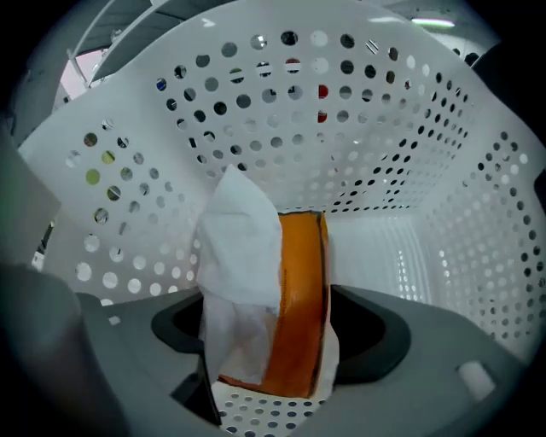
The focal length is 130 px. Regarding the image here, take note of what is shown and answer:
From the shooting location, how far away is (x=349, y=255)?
0.495 feet

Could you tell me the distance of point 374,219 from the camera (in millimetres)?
165

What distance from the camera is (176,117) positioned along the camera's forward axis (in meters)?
0.066

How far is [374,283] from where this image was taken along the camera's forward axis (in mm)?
125

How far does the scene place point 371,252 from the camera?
145 mm

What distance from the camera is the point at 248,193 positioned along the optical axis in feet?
0.260

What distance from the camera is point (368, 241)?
0.153 metres

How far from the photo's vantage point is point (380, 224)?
0.159 metres

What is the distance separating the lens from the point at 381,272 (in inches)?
5.10
